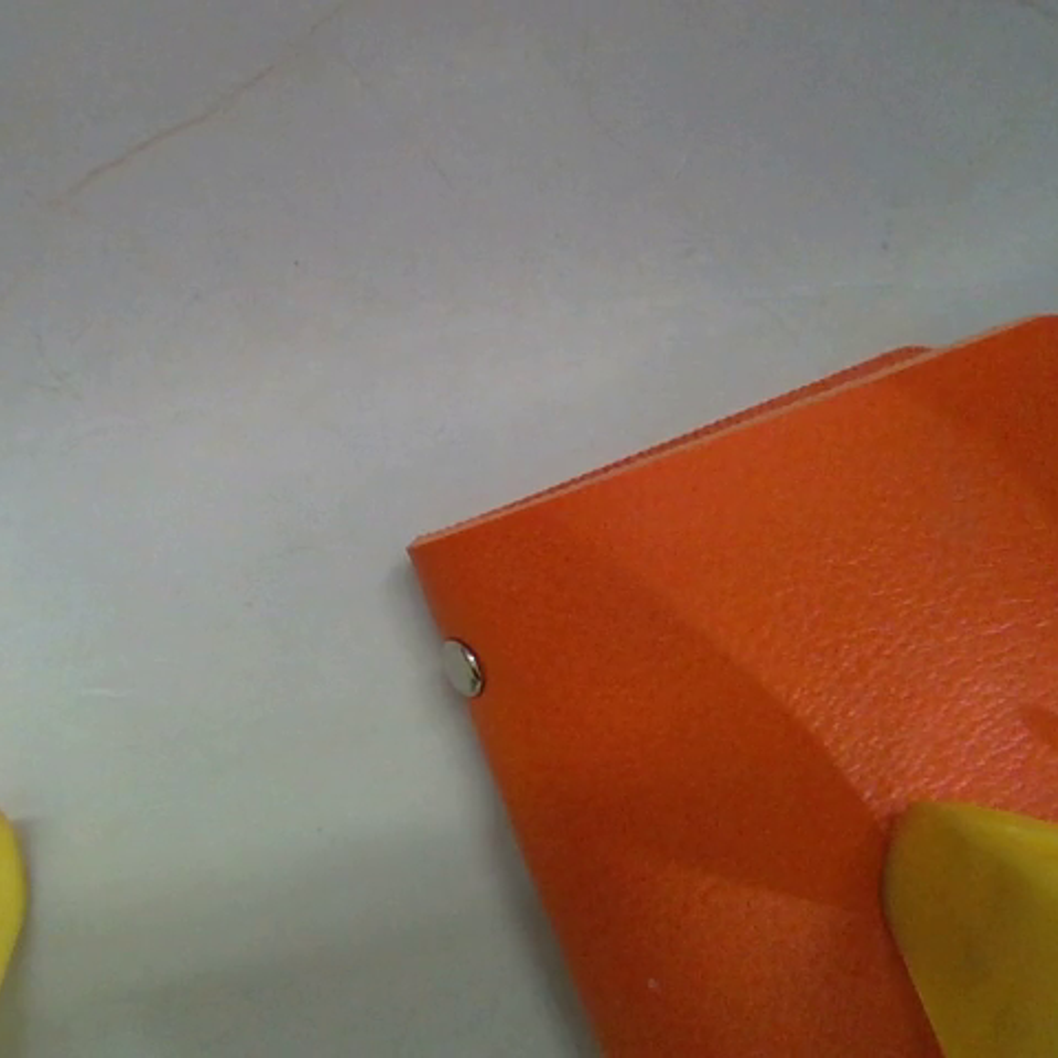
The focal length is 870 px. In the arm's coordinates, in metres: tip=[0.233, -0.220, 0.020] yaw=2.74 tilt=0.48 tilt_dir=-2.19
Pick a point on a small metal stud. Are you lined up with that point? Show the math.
Small metal stud: at (459, 660)
Spot straight below the gripper: (446, 833)
Offset right in the image ≈ 0.000 m
Offset up in the image ≈ 0.022 m
Image right, in the arm's axes = (cos(yaw), sin(yaw)) = (cos(2.74), sin(2.74)) = (-0.920, 0.391)
Image up, in the arm's axes = (-sin(yaw), cos(yaw)) = (-0.391, -0.920)
Move = offset right × image right + offset up × image up = 0.000 × (-0.920, 0.391) + 0.022 × (-0.391, -0.920) = (-0.009, -0.020) m
Goal = tip + move = (0.233, -0.220) + (-0.009, -0.020) = (0.224, -0.240) m
Length of the move = √((-0.009)² + (-0.020)²) = 0.022 m
Lined up (within 0.02 m)? 0.022 ≥ 0.02, so no
